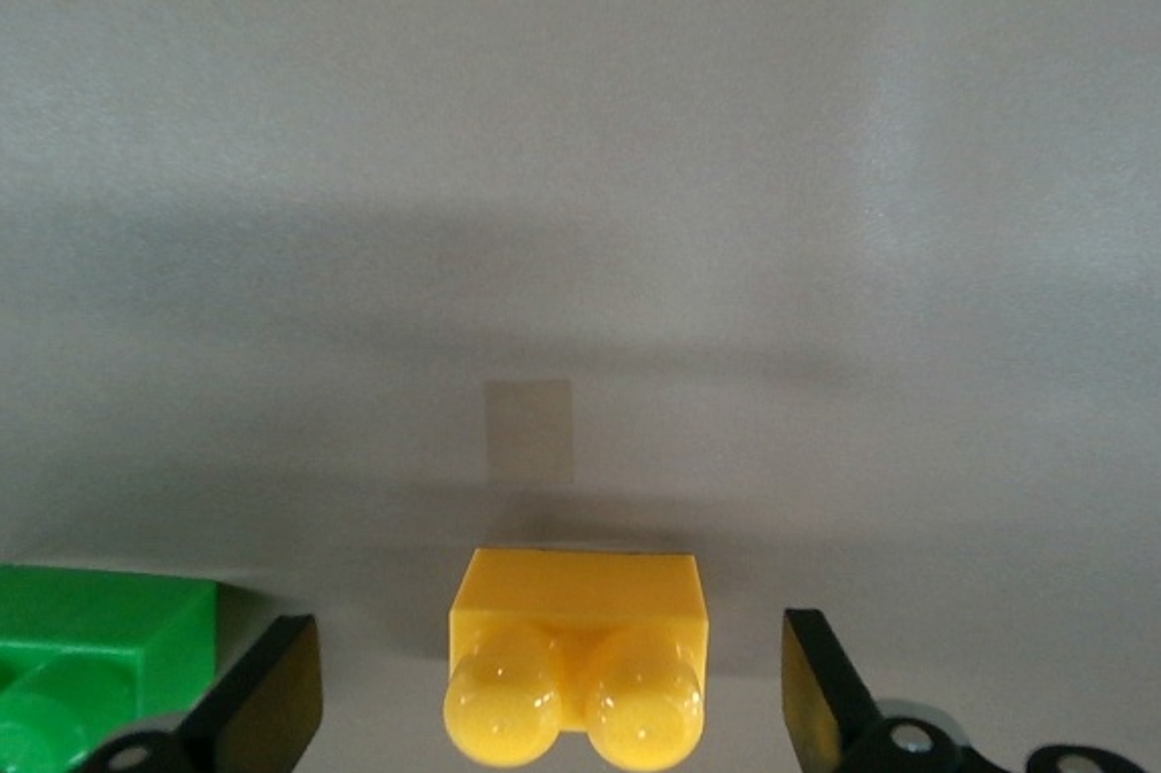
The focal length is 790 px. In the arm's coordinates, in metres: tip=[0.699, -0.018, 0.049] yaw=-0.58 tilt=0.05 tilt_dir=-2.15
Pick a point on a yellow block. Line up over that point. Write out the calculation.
Yellow block: pixel (568, 640)
Where the gripper would land: (568, 520)
Gap right in the image ≈ 0.002 m
Gap up in the image ≈ -0.017 m
Image right, in the arm's axes = (cos(yaw), sin(yaw)) = (cos(-0.58), sin(-0.58)) = (0.836, -0.548)
Image up, in the arm's axes = (-sin(yaw), cos(yaw)) = (0.548, 0.836)
Move = gap right × image right + gap up × image up = 0.002 × (0.836, -0.548) + (-0.017) × (0.548, 0.836) = (-0.008, -0.015) m
Target = tip + move = (0.699, -0.018) + (-0.008, -0.015) = (0.691, -0.033) m
Length of the move = √((-0.008)² + (-0.015)²) = 0.017 m
Lined up to begin with (within 0.02 m)? 0.017 < 0.02, so yes
